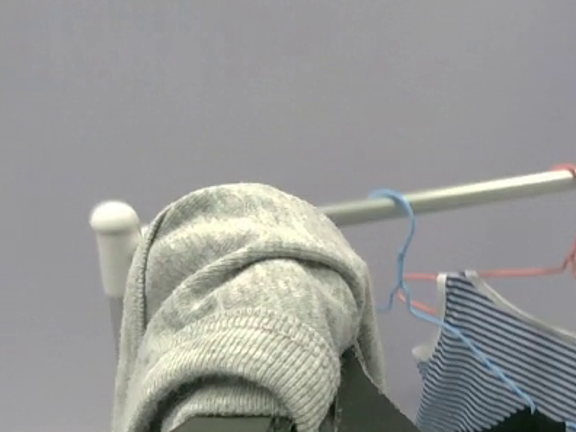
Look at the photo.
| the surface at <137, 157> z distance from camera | 65.8 centimeters |
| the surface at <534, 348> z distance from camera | 58.0 centimeters |
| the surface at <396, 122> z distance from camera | 73.9 centimeters |
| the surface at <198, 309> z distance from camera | 10.9 centimeters |
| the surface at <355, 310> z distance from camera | 12.1 centimeters |
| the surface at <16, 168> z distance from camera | 62.3 centimeters |
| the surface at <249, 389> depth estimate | 9.2 centimeters |
